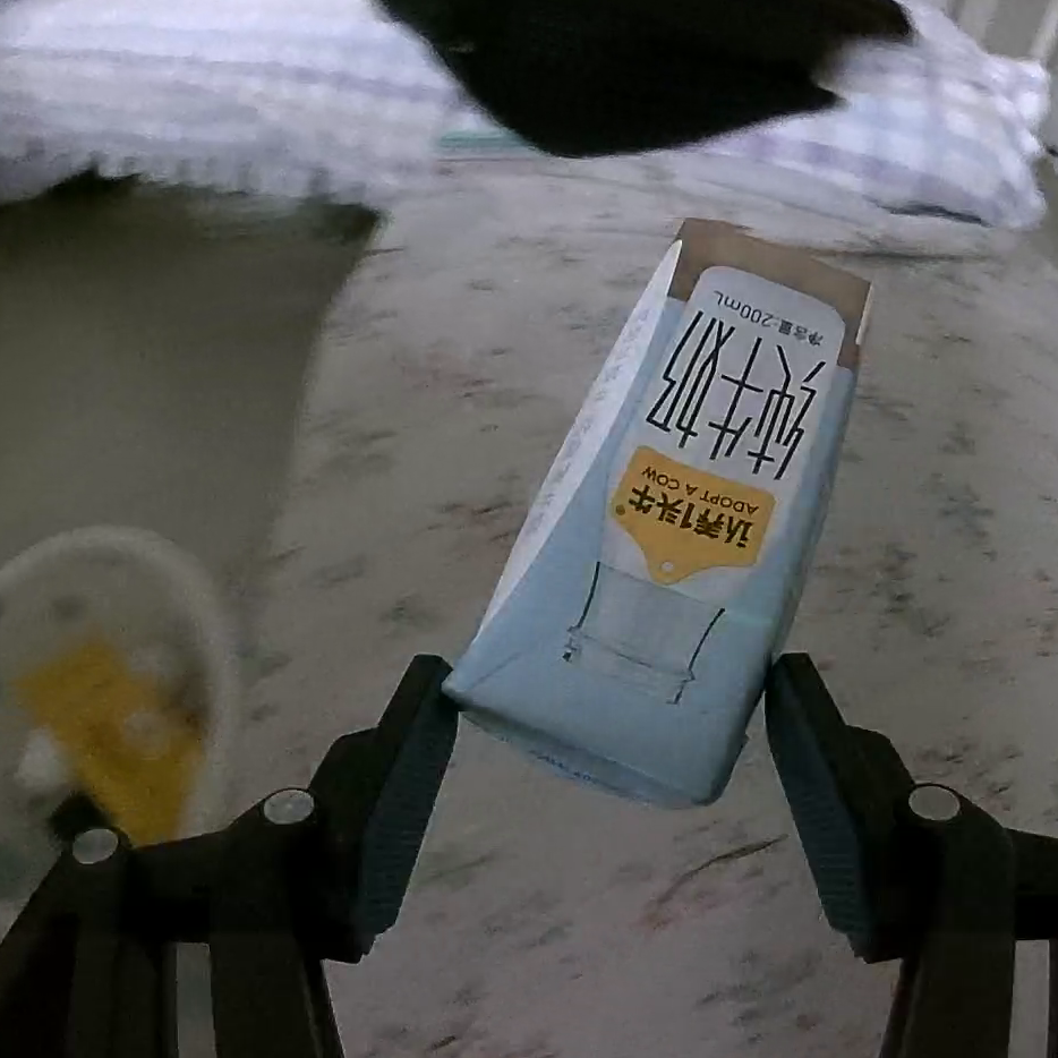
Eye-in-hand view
1. Does the light blue milk carton at (x=639, y=615) measure wider than 0.075 m? Reply YES or NO.
NO.
2. The light blue milk carton at (x=639, y=615) is fixed. To meet it, should the black garment at (x=608, y=1) go farther from the camera or closer to the camera? Reply with one of those two words.
Closer.
3. The black garment at (x=608, y=1) stays where it is. Does the light blue milk carton at (x=639, y=615) need to move up or down in the image to get there?
Up.
